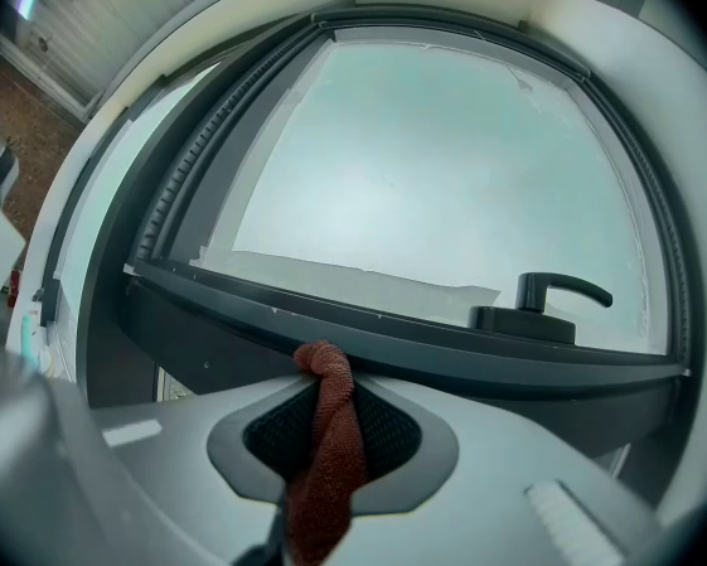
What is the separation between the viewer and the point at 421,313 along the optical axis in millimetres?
178

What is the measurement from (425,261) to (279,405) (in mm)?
175

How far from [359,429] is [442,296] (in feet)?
0.46

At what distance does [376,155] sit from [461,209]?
0.420 ft

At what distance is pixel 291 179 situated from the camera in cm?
23.0

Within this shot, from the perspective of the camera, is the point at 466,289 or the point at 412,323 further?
the point at 466,289

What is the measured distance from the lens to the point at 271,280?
20.4 cm

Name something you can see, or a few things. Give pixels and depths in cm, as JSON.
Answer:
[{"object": "cloth", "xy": [327, 458], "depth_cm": 8.0}]

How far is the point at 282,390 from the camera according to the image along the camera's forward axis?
3.09 inches

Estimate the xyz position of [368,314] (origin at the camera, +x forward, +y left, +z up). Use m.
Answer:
(0.123, -0.010, -0.021)

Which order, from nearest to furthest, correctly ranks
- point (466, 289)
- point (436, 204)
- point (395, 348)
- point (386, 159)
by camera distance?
1. point (395, 348)
2. point (466, 289)
3. point (436, 204)
4. point (386, 159)

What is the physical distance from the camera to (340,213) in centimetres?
21.1

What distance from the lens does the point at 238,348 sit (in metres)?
0.12

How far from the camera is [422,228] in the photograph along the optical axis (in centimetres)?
19.6

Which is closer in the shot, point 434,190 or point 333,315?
point 333,315

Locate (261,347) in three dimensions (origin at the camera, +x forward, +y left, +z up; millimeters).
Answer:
(118, 62, -44)

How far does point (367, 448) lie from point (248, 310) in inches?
4.12

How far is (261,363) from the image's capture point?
0.12 meters
